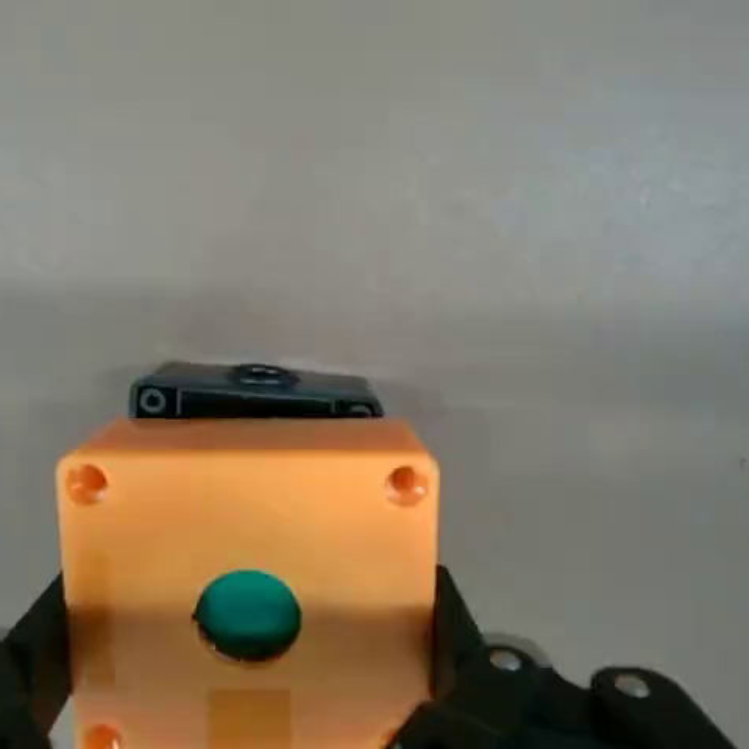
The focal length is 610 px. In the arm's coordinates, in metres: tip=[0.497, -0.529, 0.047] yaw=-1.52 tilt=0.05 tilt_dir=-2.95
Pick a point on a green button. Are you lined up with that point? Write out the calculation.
Green button: at (248, 610)
Spot straight below the gripper: (260, 579)
Gap right in the picture ≈ -0.001 m
Gap up in the picture ≈ 0.009 m (measured in the arm's xy plane; from this camera angle, the point appears below the landing spot)
Picture right, in the arm's axes = (cos(yaw), sin(yaw)) = (cos(-1.52), sin(-1.52)) = (0.051, -0.999)
Picture up, in the arm's axes = (-sin(yaw), cos(yaw)) = (0.999, 0.051)
Move = gap right × picture right + gap up × picture up = -0.001 × (0.051, -0.999) + 0.009 × (0.999, 0.051) = (0.009, 0.001) m
Goal = tip + move = (0.497, -0.529) + (0.009, 0.001) = (0.506, -0.528) m
Distance to move = √(0.009² + 0.001²) = 0.009 m
Lined up (within 0.02 m)? 0.009 < 0.02, so yes
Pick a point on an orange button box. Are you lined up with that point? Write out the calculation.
Orange button box: at (248, 531)
Spot straight below the gripper: (260, 579)
Gap right in the picture ≈ 0.000 m
Gap up in the picture ≈ 0.027 m
Picture right, in the arm's axes = (cos(yaw), sin(yaw)) = (cos(-1.52), sin(-1.52)) = (0.051, -0.999)
Picture up, in the arm's axes = (-sin(yaw), cos(yaw)) = (0.999, 0.051)
Move = gap right × picture right + gap up × picture up = 0.000 × (0.051, -0.999) + 0.027 × (0.999, 0.051) = (0.027, 0.001) m
Goal = tip + move = (0.497, -0.529) + (0.027, 0.001) = (0.524, -0.528) m
Distance to move = √(0.027² + 0.001²) = 0.027 m
Lined up (within 0.02 m)? 0.027 ≥ 0.02, so no
